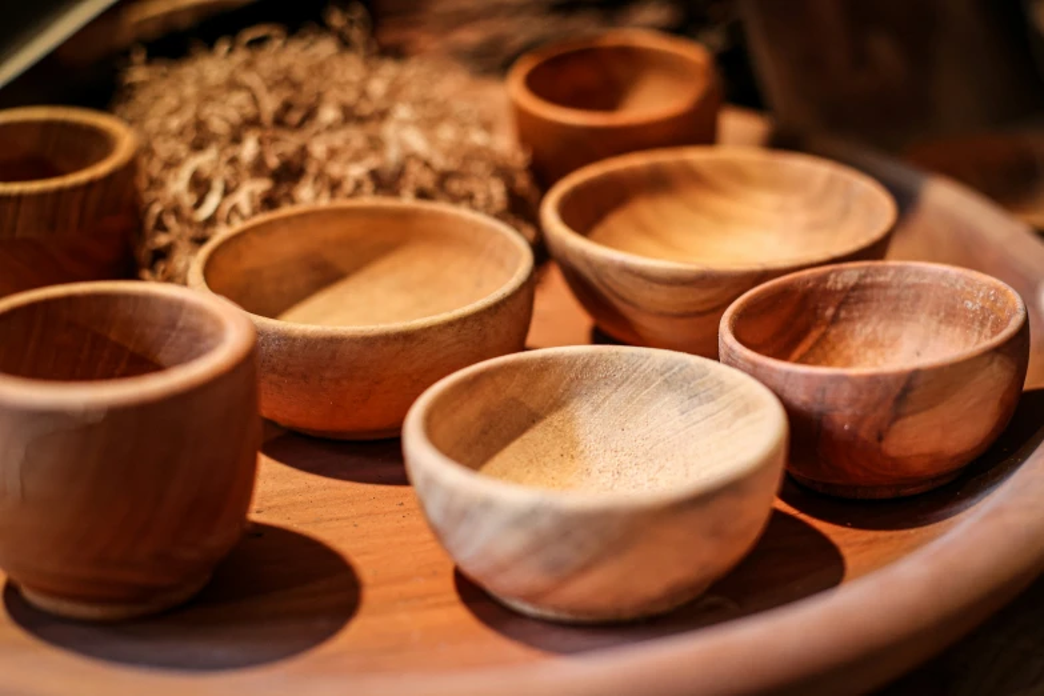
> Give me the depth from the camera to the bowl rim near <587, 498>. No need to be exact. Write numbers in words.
four hundred fifty-eight millimetres
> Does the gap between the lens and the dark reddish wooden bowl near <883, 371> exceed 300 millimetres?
yep
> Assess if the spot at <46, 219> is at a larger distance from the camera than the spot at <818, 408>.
yep
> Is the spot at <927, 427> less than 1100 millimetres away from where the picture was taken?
yep
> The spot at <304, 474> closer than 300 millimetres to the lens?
nope
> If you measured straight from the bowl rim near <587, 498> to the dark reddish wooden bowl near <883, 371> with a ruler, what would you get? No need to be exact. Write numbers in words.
one hundred five millimetres
